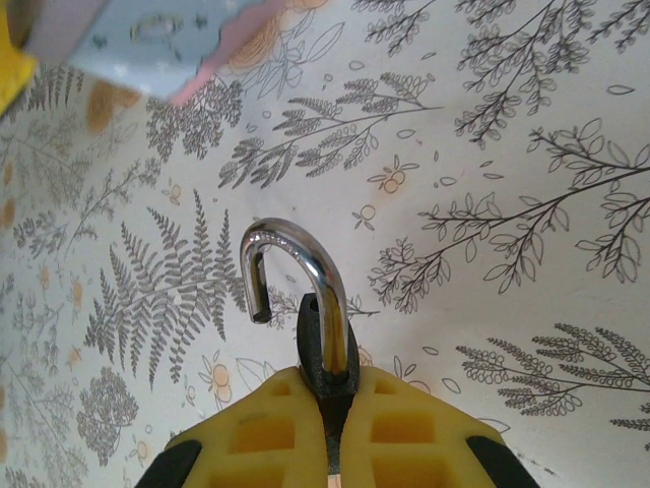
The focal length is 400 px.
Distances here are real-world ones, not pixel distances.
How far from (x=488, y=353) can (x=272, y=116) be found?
0.129m

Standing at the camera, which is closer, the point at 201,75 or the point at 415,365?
the point at 415,365

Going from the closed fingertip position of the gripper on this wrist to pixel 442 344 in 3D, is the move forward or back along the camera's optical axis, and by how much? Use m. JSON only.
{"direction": "forward", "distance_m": 0.034}

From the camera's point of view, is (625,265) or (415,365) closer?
(625,265)

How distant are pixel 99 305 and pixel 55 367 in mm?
78

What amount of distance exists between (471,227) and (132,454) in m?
0.224

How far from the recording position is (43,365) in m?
0.300

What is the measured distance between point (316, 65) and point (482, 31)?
0.067 m

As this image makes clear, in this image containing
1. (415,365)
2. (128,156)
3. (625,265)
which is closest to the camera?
(625,265)

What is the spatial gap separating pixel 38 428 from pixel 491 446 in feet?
1.176

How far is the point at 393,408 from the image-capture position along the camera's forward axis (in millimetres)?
73

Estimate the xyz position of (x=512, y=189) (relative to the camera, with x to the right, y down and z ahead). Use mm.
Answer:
(55, -16, 118)

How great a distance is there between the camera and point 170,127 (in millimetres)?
222

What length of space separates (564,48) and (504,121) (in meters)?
0.025

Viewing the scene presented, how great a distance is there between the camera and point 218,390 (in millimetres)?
186

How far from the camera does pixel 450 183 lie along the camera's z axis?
0.423 ft

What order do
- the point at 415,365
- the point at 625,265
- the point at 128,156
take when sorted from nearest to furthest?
the point at 625,265, the point at 415,365, the point at 128,156

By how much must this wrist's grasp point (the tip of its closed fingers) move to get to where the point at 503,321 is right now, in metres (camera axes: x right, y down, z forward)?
(0.051, -0.012, 0.024)

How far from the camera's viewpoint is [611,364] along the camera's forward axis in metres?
0.102

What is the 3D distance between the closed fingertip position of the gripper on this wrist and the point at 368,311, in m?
0.053

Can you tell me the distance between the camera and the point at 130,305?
0.234m

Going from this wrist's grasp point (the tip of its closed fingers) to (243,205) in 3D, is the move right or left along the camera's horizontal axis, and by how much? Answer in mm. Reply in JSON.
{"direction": "left", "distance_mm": 40}

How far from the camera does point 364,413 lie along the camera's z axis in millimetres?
71

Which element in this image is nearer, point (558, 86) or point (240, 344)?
point (558, 86)

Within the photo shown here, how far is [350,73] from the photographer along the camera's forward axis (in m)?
0.154

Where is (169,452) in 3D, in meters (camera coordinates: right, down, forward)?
(-0.025, 0.032, 0.061)

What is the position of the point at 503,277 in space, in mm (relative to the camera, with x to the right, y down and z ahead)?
(52, 10, 118)
